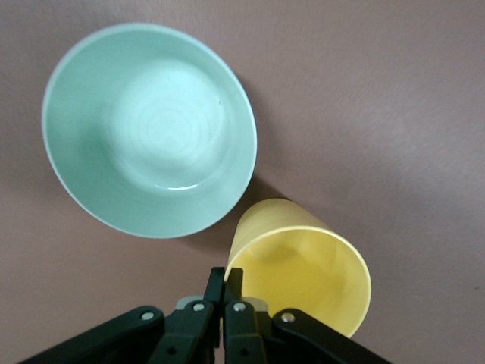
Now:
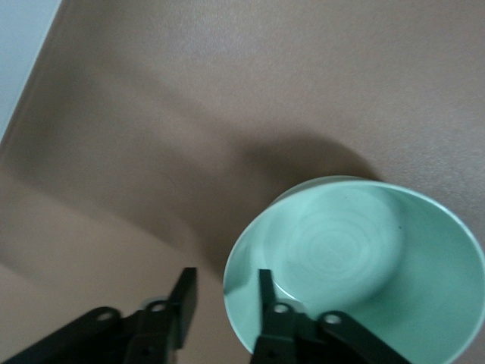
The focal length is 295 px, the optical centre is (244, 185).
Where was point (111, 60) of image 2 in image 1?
out of view
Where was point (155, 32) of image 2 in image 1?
out of view
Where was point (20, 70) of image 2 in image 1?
out of view
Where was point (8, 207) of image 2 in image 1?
out of view
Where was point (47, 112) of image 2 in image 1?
out of view
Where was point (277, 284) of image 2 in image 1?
[129, 171]
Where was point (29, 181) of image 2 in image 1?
out of view
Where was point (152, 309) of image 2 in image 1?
on the gripper
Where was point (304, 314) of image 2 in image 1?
on the gripper
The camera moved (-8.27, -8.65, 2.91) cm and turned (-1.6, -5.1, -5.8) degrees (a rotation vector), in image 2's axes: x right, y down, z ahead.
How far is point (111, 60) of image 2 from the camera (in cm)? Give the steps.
In image 1: out of view, so can't triangulate
Estimated depth ≈ 15.7 cm
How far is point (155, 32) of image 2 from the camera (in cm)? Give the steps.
In image 1: out of view, so can't triangulate
Estimated depth ≈ 14.9 cm
